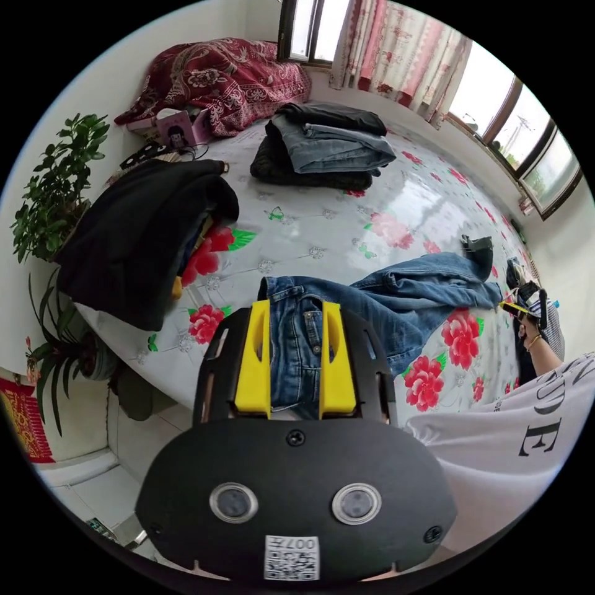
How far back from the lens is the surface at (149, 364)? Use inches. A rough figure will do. 13 inches
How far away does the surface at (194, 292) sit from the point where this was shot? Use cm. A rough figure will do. 41 centimeters
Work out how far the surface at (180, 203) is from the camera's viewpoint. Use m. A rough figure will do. 0.25 meters
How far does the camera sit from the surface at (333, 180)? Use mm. 560 millimeters
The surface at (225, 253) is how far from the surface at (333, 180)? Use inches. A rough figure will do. 19 inches
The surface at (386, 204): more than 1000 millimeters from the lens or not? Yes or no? no
